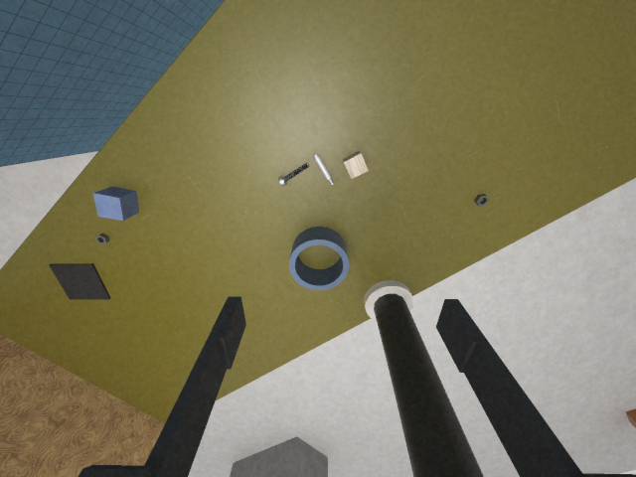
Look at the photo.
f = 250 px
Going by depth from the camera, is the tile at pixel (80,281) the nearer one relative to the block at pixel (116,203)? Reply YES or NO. NO
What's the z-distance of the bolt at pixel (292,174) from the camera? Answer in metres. 0.362 m, roughly.
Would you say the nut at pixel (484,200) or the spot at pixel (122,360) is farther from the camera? The spot at pixel (122,360) lies farther out.
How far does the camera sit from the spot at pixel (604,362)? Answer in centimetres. Looks like 180.9 cm.
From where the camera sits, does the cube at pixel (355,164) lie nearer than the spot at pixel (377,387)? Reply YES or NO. YES
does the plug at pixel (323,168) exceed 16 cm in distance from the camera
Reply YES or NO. YES
